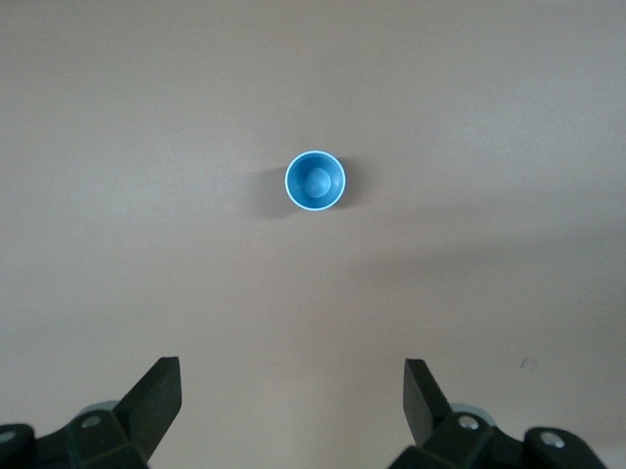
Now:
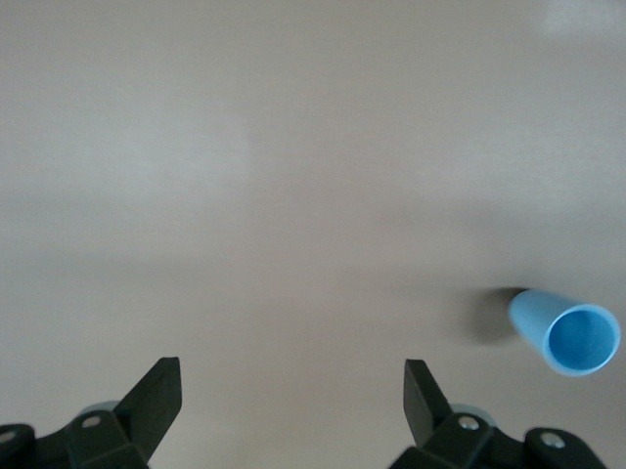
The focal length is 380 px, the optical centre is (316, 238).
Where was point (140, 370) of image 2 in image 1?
[272, 337]
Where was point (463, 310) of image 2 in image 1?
[527, 233]
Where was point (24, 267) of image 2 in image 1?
[164, 269]
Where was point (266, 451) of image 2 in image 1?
[388, 385]
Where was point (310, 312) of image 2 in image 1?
[404, 259]
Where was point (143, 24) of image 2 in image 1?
[232, 54]
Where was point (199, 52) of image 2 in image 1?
[280, 67]
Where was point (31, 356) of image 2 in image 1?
[180, 343]
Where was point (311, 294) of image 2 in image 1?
[403, 244]
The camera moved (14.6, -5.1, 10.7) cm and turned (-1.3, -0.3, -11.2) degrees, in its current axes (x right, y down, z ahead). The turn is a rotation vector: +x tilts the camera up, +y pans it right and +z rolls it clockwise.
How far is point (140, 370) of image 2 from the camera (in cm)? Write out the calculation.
Same point in image 1: (272, 337)
Lens distortion: small
Without the rotation = (272, 337) rotated by (1.3, 0.3, 11.2) degrees = (257, 318)
Shift in x = 257 − 140 = 117 px
Pixels from centre = 257 − 316 = -59 px
Depth = (focal length × move right − pixels from centre × move ahead) / shift = (380 × 14.6 − (-59) × 10.7) / 117 = (5548 − (-631.3)) / 117 = 6179.3 / 117 = 52.8 cm
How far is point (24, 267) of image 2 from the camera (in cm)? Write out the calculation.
Same point in image 1: (164, 269)
Lens distortion: small
Without the rotation = (164, 269) rotated by (1.3, 0.3, 11.2) degrees = (164, 231)
Shift in x = 164 − 24 = 140 px
Pixels from centre = 164 − 316 = -152 px
Depth = (focal length × move right − pixels from centre × move ahead) / shift = (380 × 14.6 − (-152) × 10.7) / 140 = (5548 − (-1626.4)) / 140 = 7174.4 / 140 = 51.2 cm
